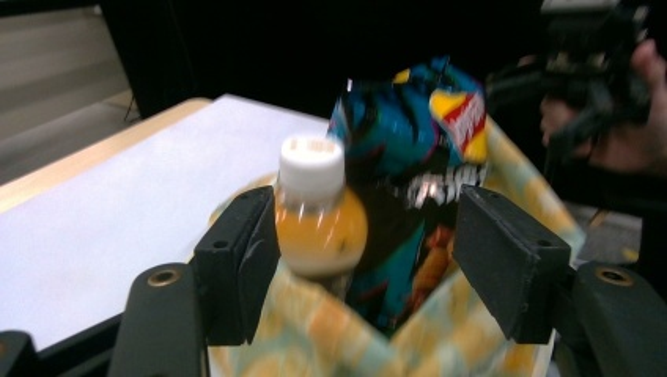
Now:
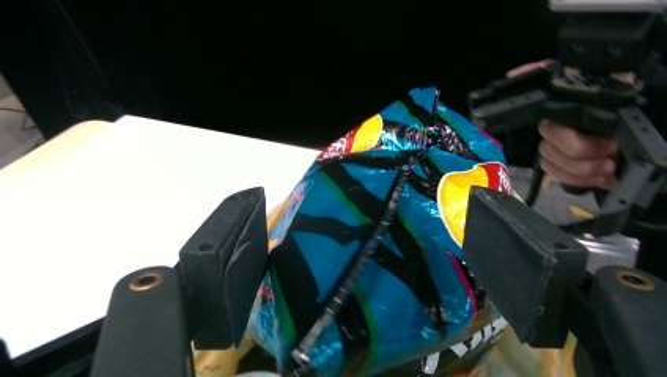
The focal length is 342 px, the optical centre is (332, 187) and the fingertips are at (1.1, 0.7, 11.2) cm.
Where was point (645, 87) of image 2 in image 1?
[612, 65]
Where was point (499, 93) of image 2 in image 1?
[509, 74]
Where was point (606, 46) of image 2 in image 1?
[579, 35]
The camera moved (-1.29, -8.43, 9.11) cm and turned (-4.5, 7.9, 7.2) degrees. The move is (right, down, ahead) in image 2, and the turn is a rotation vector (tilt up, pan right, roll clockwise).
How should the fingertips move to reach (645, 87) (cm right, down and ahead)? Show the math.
In image 1: (612, 65)
Lens distortion: small
With the camera's turn undone = (612, 65) rotated by (4.5, -7.9, -7.2) degrees = (531, 17)
Parallax in x = 531 - 645 = -114 px
Pixels from centre = 531 - 332 = 199 px
Depth = (focal length · move right - pixels from centre · move ahead) / parallax = (342 · (-1.29) - 199 · 9.11) / (-114) = (-441.18 - 1812.89) / (-114) = -2254.07 / (-114) = 19.8 cm
Right of the camera ≈ 18.4 cm
Down from the camera ≈ -5.9 cm
Offset = (right, down, depth) - fingertips = (18.4, -5.9, 19.8) - (1.1, 0.7, 11.2) = (17.3, -6.6, 8.6) cm
Between the fingers? no
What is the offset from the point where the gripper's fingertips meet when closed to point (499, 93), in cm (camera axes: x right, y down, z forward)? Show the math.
In image 1: (509, 74)
Lens distortion: small
With the camera's turn undone = (509, 74) rotated by (4.5, -7.9, -7.2) degrees = (441, 33)
Parallax in y = 33 - 93 = -60 px
Pixels from centre = 33 - 187 = -154 px
Depth = (focal length · move down - pixels from centre · move ahead) / parallax = (342 · (-8.43) - (-154) · 9.11) / (-60) = (-2883.06 - (-1402.94)) / (-60) = -1480.12 / (-60) = 24.7 cm
Right of the camera ≈ 12.2 cm
Down from the camera ≈ -6.9 cm
Offset = (right, down, depth) - fingertips = (12.2, -6.9, 24.7) - (1.1, 0.7, 11.2) = (11.1, -7.6, 13.5) cm
Between the fingers? no
